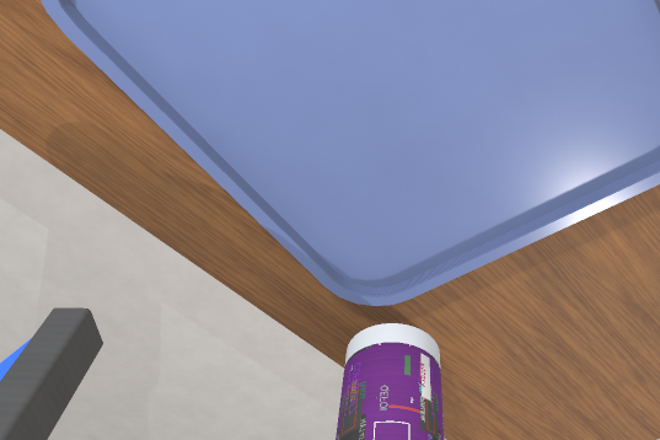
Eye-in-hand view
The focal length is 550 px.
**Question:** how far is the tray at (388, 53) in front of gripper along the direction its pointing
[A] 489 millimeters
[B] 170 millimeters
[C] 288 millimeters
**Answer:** [B] 170 millimeters

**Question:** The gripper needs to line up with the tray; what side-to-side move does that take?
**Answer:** 6 millimeters left.

